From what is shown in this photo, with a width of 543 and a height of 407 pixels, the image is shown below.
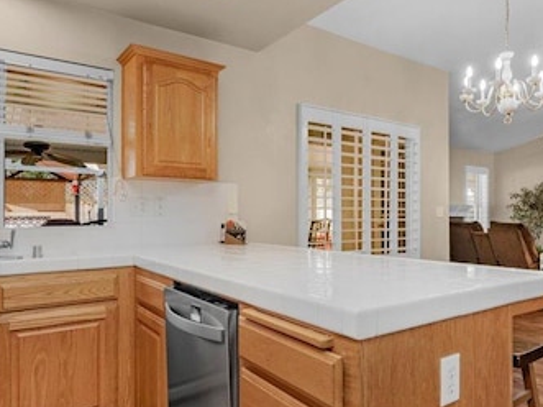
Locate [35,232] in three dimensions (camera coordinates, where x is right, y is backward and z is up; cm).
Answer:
(-138, -277, -17)

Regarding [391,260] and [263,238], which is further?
[263,238]

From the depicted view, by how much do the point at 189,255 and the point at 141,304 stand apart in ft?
1.12

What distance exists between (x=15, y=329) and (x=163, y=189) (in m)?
1.26

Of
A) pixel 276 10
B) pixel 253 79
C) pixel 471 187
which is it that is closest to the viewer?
pixel 276 10

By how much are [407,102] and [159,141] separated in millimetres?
2888

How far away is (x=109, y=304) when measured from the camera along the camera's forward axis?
7.78ft

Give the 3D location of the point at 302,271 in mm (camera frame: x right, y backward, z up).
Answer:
(122, -1536, -245)

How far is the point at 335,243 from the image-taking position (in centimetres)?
385

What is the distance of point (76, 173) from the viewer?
293cm

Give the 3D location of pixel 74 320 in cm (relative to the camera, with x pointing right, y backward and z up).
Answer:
(-96, -228, -59)

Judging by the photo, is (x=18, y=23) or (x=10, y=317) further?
(x=18, y=23)

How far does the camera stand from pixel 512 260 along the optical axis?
4.37 metres

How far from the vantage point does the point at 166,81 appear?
111 inches

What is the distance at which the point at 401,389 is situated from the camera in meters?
0.94

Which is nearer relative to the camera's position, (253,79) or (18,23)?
(18,23)

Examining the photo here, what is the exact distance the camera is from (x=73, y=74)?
9.58ft

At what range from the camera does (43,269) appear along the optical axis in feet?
7.29

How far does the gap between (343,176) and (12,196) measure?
2.56 m

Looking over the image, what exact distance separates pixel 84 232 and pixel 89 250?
0.12 meters

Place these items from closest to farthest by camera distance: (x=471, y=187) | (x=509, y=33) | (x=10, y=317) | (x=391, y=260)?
1. (x=391, y=260)
2. (x=10, y=317)
3. (x=509, y=33)
4. (x=471, y=187)

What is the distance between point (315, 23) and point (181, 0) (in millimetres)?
1534

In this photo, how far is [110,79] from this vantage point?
3008 mm
